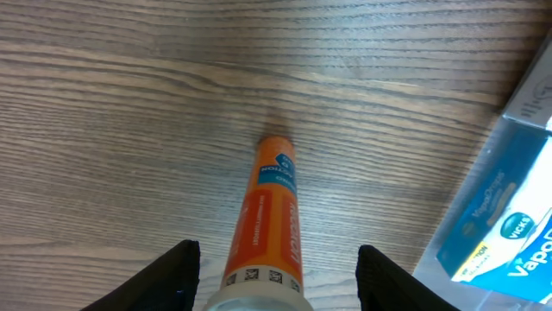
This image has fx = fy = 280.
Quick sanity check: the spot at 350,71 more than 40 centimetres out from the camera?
no
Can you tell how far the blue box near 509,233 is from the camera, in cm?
17.7 centimetres
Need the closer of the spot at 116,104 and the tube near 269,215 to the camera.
the tube near 269,215
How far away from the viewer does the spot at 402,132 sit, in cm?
19.2 centimetres
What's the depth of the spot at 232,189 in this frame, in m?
0.215 metres
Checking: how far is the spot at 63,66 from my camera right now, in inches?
7.3 inches
